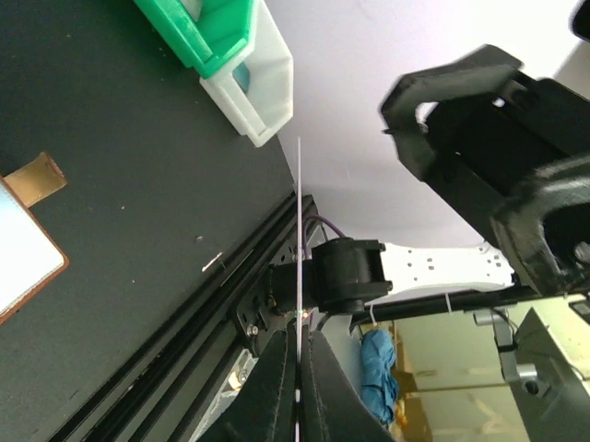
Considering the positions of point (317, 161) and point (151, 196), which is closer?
point (151, 196)

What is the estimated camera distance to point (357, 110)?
26.68 inches

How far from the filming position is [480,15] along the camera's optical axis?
0.569 metres

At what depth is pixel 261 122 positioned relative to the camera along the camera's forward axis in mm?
489

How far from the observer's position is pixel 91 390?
0.783ft

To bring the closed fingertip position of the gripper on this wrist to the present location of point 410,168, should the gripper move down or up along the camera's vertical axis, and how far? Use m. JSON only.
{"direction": "up", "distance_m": 0.059}

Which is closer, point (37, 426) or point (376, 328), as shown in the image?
point (37, 426)

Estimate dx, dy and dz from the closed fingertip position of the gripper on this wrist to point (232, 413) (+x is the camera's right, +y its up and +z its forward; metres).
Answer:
(-0.010, 0.004, -0.041)

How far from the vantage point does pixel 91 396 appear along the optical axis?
23.8 cm

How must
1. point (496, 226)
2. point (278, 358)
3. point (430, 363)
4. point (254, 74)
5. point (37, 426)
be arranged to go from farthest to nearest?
point (430, 363) → point (254, 74) → point (37, 426) → point (496, 226) → point (278, 358)

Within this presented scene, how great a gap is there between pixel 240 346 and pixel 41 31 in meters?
0.334

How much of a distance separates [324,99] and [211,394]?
1.778 ft

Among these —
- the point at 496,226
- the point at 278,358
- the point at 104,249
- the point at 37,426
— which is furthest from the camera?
the point at 104,249

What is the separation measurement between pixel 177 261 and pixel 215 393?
132 mm

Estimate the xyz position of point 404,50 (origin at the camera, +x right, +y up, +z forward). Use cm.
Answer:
(18.8, 29.9, 61.9)

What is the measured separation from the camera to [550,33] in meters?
0.550

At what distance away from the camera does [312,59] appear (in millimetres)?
663

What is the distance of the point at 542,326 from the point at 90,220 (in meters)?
1.020

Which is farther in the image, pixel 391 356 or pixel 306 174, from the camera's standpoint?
pixel 391 356

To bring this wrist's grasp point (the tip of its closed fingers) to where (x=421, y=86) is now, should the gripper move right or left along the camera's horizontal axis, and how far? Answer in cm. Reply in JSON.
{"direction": "right", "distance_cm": 4.4}

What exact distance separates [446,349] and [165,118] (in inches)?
138.92

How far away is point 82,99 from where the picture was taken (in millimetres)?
282

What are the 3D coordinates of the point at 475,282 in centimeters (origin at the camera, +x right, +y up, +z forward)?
(22.7, -7.4, 45.2)

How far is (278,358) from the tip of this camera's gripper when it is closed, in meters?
0.024

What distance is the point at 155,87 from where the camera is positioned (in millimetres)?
368

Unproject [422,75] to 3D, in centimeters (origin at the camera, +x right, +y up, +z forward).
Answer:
(4.5, 5.2, 12.6)

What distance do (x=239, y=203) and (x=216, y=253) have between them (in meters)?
0.094
